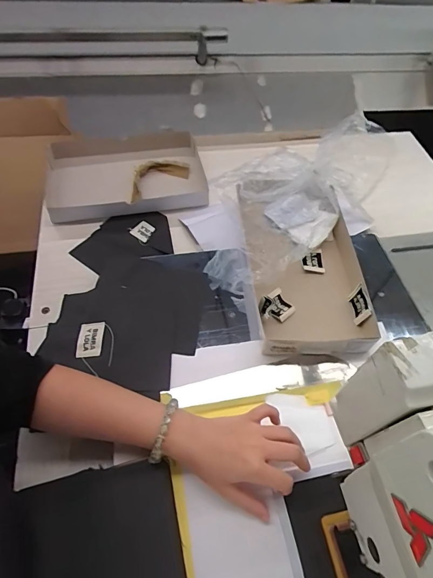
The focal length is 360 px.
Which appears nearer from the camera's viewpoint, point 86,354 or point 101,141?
point 86,354

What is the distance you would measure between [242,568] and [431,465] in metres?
0.267

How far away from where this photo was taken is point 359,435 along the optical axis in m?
0.294

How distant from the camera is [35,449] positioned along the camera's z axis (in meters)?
0.431

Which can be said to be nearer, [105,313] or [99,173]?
[105,313]

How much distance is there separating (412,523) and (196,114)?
1026 millimetres

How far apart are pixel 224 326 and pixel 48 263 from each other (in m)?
0.299

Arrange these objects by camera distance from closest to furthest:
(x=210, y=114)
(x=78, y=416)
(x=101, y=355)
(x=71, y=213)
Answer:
(x=78, y=416), (x=101, y=355), (x=71, y=213), (x=210, y=114)

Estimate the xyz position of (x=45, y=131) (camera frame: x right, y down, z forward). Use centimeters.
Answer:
(-36.8, -33.7, 77.9)

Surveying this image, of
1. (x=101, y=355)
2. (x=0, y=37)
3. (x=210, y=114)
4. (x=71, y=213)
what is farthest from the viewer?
(x=210, y=114)

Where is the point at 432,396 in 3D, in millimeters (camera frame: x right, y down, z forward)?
(135, 67, 227)

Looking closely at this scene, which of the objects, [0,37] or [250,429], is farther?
[0,37]

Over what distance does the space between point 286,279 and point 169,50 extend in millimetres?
785

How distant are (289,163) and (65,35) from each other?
687 mm

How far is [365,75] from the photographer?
1.158 metres

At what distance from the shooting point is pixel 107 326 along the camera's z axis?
1.643ft

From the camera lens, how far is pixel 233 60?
3.522 ft

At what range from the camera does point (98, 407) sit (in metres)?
0.399

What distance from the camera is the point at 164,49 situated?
973 mm

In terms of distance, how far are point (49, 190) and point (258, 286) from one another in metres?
0.440

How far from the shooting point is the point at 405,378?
0.229 m

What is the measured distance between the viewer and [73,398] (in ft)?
1.290

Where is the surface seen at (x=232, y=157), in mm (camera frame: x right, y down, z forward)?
(34, -284, 784)
